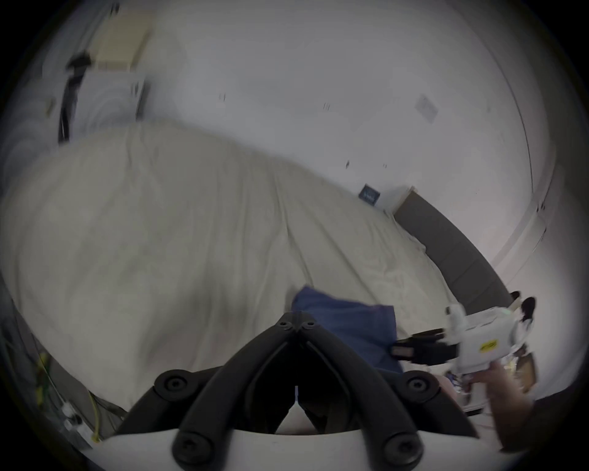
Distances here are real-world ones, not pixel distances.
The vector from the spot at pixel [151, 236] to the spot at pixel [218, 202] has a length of 17.1 cm.
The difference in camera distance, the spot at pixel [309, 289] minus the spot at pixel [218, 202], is -7.4 cm.
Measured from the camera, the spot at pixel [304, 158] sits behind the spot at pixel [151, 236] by 90.2 cm.
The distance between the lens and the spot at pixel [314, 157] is 112.1 cm.
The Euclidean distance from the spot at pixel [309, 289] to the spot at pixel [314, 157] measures 105.1 cm.
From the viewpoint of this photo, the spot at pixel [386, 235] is 80.4 cm away.
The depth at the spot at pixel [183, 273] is 21.3 cm.
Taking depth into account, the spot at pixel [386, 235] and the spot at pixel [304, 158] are 73.4 cm apart.
